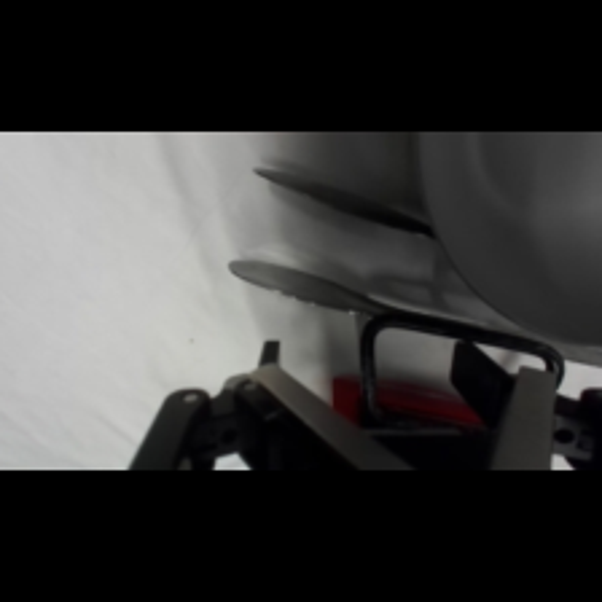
If I'm looking through this camera, how far away is the spot at x=221, y=439? Answer in millimetres. Number only. 104
Tell me the distance from the camera to the spot at x=103, y=315. Answer in millimetres. Number only. 220
For the spot at x=138, y=299 and the spot at x=420, y=227, how much farther from the camera is the first? Answer in millimetres. Number only. 40
which one closer to camera, the spot at x=41, y=374 or the black loop handle near x=450, y=326? black loop handle near x=450, y=326
Am I right that the spot at x=296, y=299 is closer to the camera than the spot at x=14, y=391, or not? Yes
